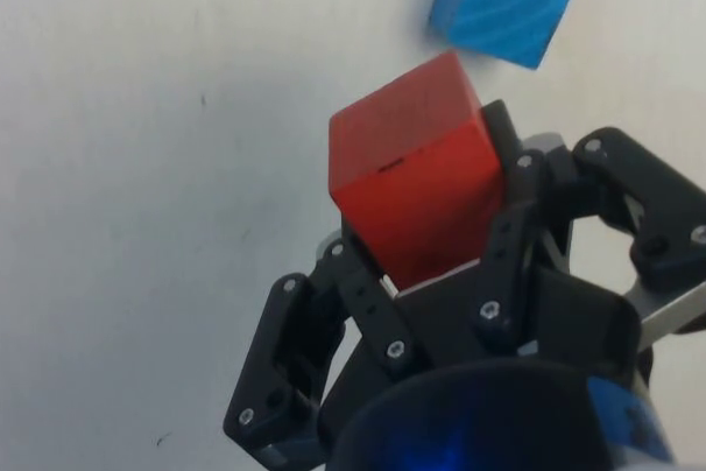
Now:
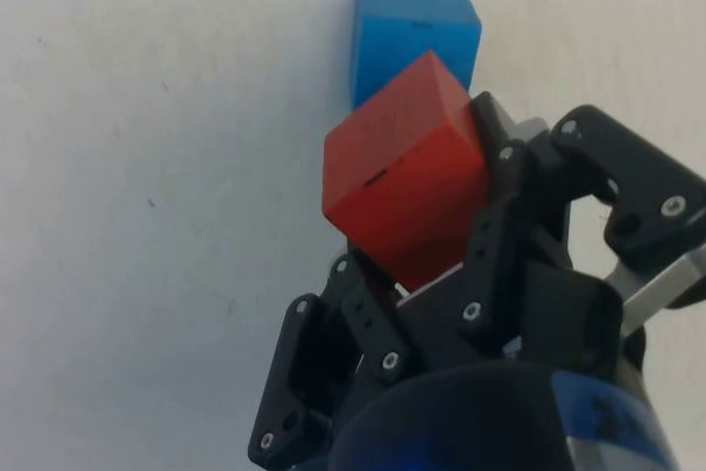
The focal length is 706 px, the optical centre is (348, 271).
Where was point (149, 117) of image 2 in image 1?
[233, 12]
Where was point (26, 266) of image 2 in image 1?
[49, 147]
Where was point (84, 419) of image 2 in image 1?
[45, 343]
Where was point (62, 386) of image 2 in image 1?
[35, 298]
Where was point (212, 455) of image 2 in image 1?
[170, 410]
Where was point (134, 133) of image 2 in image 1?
[212, 25]
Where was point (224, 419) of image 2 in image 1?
[197, 368]
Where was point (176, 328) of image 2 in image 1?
[182, 251]
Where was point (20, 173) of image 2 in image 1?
[82, 40]
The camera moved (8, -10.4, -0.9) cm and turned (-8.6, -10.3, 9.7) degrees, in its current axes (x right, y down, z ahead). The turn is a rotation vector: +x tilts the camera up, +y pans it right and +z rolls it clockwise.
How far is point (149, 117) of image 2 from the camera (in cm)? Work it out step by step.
Same point in image 1: (233, 12)
Lens distortion: small
Without the rotation = (233, 12) rotated by (8.6, 10.3, -9.7) degrees = (304, -95)
Shift in y = -95 − 117 = -212 px
Pixels from centre = -95 − 271 = -366 px
Depth = (focal length × move down − pixels from centre × move ahead) / shift = (706 × (-10.4) − (-366) × (-0.9)) / (-212) = (-7342.4 − 329.4) / (-212) = -7671.8 / (-212) = 36.2 cm
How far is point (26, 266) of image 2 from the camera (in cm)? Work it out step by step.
Same point in image 1: (49, 147)
Lens distortion: small
Without the rotation = (49, 147) rotated by (8.6, 10.3, -9.7) degrees = (158, 86)
Shift in y = 86 − 266 = -180 px
Pixels from centre = 86 − 271 = -185 px
Depth = (focal length × move down − pixels from centre × move ahead) / shift = (706 × (-10.4) − (-185) × (-0.9)) / (-180) = (-7342.4 − 166.5) / (-180) = -7508.9 / (-180) = 41.7 cm
